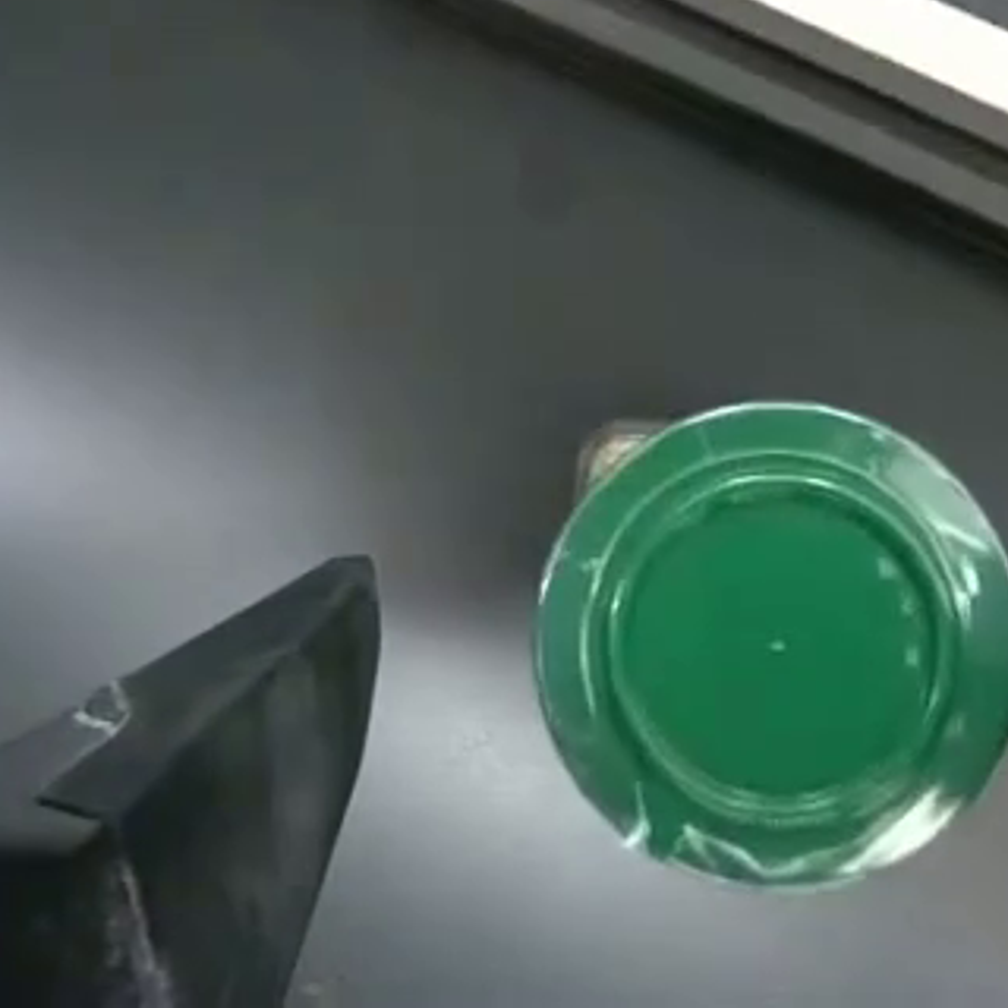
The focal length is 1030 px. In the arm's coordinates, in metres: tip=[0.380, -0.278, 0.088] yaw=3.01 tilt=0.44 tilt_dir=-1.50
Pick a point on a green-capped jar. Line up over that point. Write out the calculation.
Green-capped jar: at (779, 600)
Spot straight below the gripper: (708, 609)
Error right in the picture: about 0.007 m
Error up in the picture: about 0.002 m
Picture right, in the arm's axes = (cos(yaw), sin(yaw)) = (cos(3.01), sin(3.01)) = (-0.991, 0.131)
Picture up, in the arm's axes = (-sin(yaw), cos(yaw)) = (-0.131, -0.991)
Move = error right * picture right + error up * picture up = 0.007 * (-0.991, 0.131) + 0.002 * (-0.131, -0.991) = (-0.007, -0.001) m
Goal = tip + move = (0.380, -0.278) + (-0.007, -0.001) = (0.373, -0.279) m
Distance to move = sqrt((-0.007)^2 + (-0.001)^2) = 0.007 m
Lined up before the move (within 0.02 m)? 0.007 < 0.02, so yes
